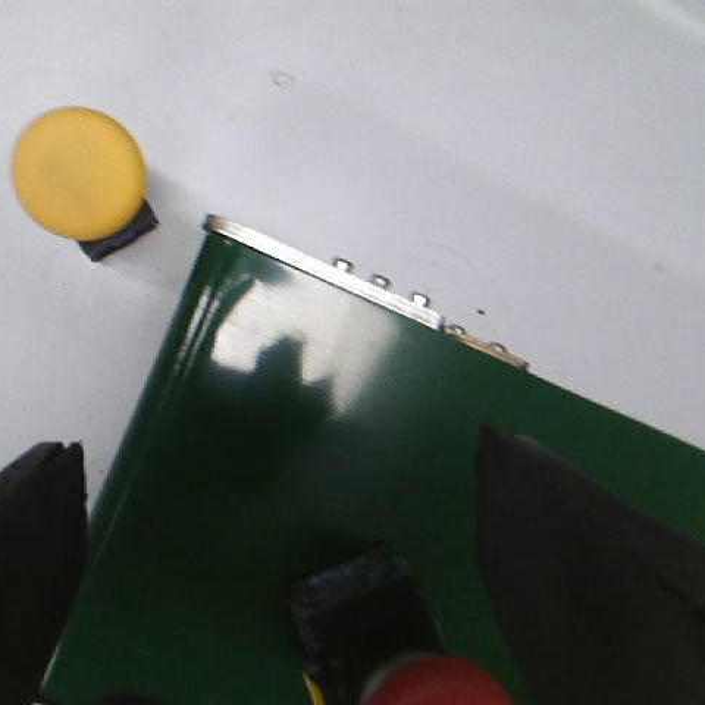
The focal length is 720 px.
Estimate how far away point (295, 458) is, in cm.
22.7
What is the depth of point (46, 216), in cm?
21.0
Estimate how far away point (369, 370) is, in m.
0.230
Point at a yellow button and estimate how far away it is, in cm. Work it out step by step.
Pixel: (78, 165)
Edge pixels: (30, 125), (128, 222)
Size in pixels = √((128 − 30)² + (222 − 125)²) = 138 px
Actual size ≈ 3.9 cm
Distance = focal length × actual size / size in pixels = 720 × 3.9 / 138 = 20.3 cm
